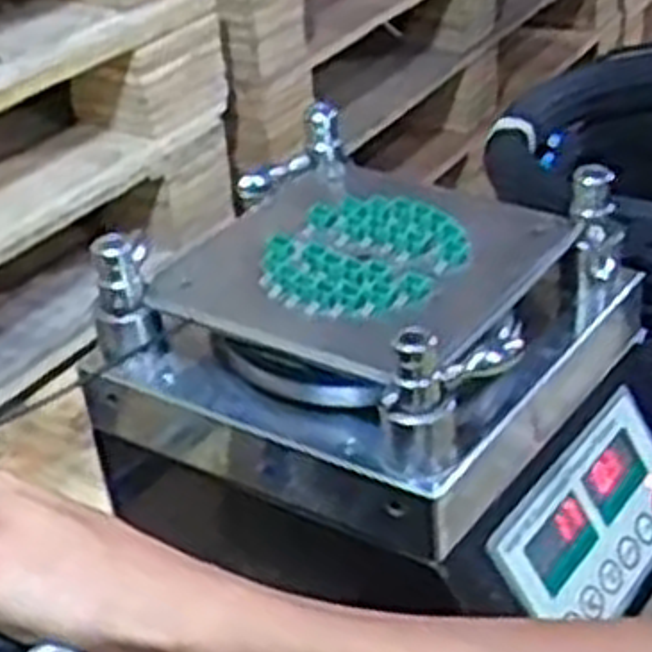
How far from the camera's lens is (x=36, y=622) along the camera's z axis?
0.42 m

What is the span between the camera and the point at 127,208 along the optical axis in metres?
1.36

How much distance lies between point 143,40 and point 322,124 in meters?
0.54

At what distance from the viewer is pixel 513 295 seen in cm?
65.3

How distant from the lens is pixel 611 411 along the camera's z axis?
27.79 inches

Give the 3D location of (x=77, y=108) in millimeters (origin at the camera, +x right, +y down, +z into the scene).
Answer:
(-241, -210, 1315)

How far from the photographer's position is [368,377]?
597 mm

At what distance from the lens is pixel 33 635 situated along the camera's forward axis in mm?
420

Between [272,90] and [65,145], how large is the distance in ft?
0.82

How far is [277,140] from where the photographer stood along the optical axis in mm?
1456

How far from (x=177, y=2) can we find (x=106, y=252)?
69.8 centimetres

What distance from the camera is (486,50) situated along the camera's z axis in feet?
6.03

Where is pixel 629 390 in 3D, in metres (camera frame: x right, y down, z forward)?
(0.173, 0.036, 0.723)

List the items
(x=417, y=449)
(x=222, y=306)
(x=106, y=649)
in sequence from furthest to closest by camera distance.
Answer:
(x=222, y=306)
(x=417, y=449)
(x=106, y=649)

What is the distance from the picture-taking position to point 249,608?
1.371 ft

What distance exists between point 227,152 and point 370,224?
718 mm

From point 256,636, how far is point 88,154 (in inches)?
36.91

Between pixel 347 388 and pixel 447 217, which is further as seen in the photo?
pixel 447 217

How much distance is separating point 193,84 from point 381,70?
17.95 inches

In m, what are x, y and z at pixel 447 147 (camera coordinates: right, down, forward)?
(0.173, -0.250, 1.848)

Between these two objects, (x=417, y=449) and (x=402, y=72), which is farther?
(x=402, y=72)

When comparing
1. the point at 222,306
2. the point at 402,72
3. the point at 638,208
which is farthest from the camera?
the point at 402,72

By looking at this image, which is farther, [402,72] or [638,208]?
[402,72]
